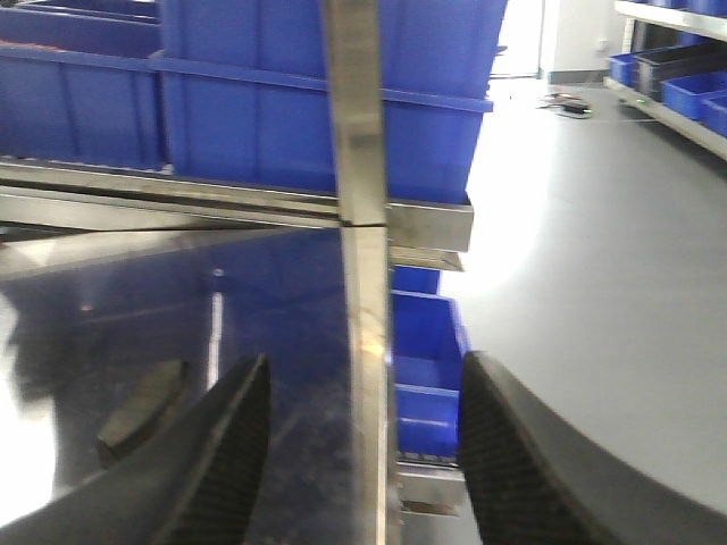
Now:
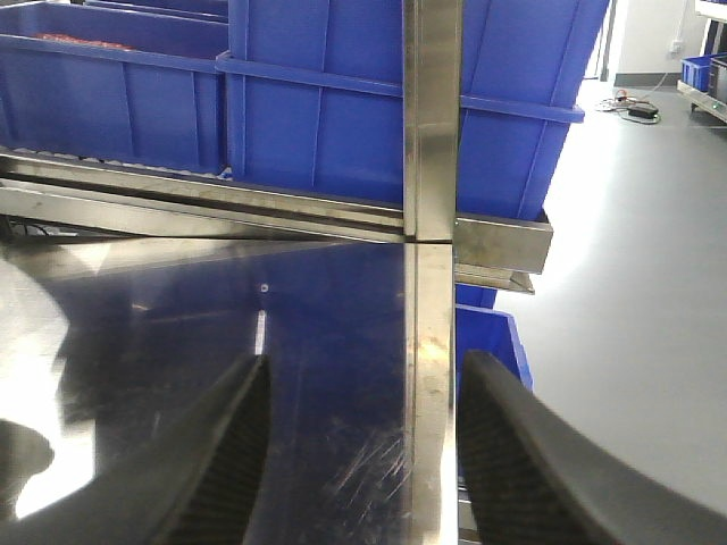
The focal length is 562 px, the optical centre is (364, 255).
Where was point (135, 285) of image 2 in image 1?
[84, 278]
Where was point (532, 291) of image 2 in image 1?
[463, 269]
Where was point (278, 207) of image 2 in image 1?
[220, 199]
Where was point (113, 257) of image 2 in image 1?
[58, 252]
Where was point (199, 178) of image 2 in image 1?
[141, 174]
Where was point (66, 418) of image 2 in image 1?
[21, 396]
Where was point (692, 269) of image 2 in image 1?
[620, 251]
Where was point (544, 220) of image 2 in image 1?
[467, 203]
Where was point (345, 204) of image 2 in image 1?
[284, 194]
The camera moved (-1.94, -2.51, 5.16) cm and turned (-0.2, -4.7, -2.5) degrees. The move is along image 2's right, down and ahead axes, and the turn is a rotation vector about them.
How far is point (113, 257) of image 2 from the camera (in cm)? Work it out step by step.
Match in image 1: (58, 252)
Lens distortion: small
Corrected for the turn = (58, 252) rotated by (0.2, 4.7, 2.5) degrees = (116, 238)
Shift in y = 238 - 257 = -19 px
Pixels from centre = 238 - 255 = -17 px
Depth = (focal length * move down - pixels from centre * move ahead) / shift = (562 * (-2.51) - (-17) * 5.16) / (-19) = (-1410.62 - (-87.72)) / (-19) = -1322.9 / (-19) = 69.6 cm
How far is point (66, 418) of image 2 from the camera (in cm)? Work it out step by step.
Match in image 1: (21, 396)
Lens distortion: small
Corrected for the turn = (21, 396) rotated by (0.2, 4.7, 2.5) degrees = (76, 374)
Shift in y = 374 - 418 = -44 px
Pixels from centre = 374 - 255 = 119 px
Depth = (focal length * move down - pixels from centre * move ahead) / shift = (562 * (-2.51) - 119 * 5.16) / (-44) = (-1410.62 - 614.04) / (-44) = -2024.66 / (-44) = 46.0 cm
